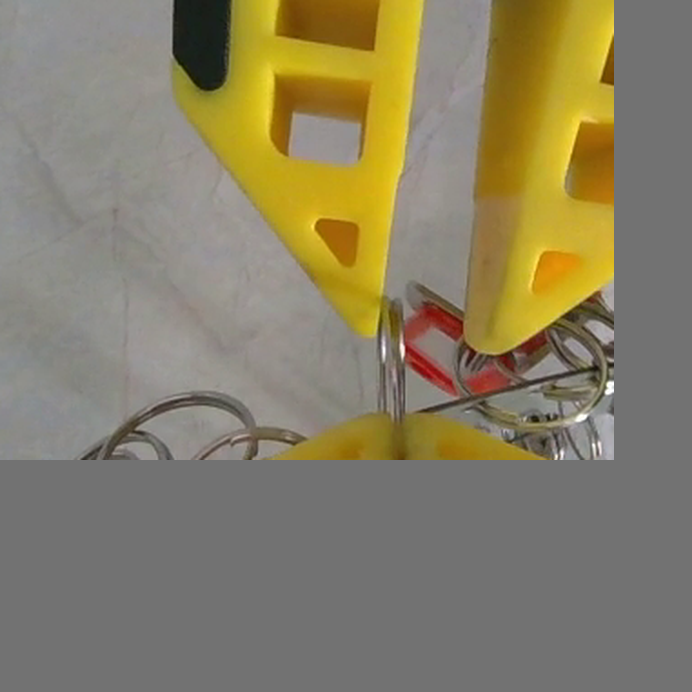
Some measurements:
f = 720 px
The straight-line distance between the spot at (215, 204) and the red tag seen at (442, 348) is 13 cm.
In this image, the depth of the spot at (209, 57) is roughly 8 cm.
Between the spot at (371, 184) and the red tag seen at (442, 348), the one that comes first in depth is the spot at (371, 184).
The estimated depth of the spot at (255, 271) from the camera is 33 cm.
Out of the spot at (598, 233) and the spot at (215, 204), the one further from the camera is the spot at (215, 204).
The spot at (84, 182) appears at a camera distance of 35 cm.
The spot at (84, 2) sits 39 cm from the camera.
